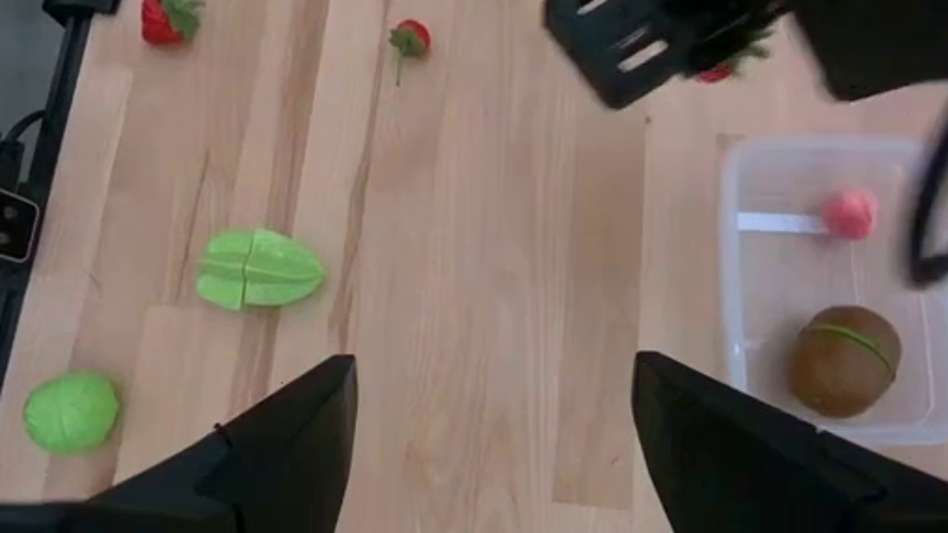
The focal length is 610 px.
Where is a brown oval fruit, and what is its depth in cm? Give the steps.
Location: (844, 366)
Edge pixels: (820, 410), (869, 312)
Apparent size = sqrt((869 - 820)**2 + (410 - 312)**2) = 110 px
Real size ~ 6.2 cm
Distance from the camera = focal length * real size / apparent size = 610 * 6.2 / 110 = 34.4 cm
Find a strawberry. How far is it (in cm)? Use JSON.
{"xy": [168, 10], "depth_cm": 42.3}
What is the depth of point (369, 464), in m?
0.380
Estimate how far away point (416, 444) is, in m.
0.380
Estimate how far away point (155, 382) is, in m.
0.399
